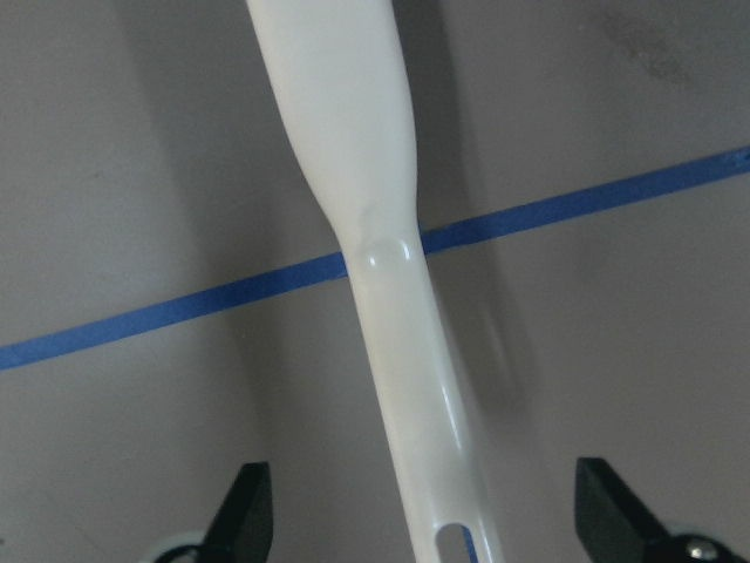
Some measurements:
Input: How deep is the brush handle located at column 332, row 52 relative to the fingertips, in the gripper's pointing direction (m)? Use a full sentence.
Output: For the fingertips to be even with the brush handle located at column 332, row 52, the arm must advance 0.019m.
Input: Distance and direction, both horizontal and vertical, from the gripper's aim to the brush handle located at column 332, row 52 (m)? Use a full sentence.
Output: The alignment correction needed for the brush handle located at column 332, row 52 in the tool frame is 0.026m left and 0.127m up.
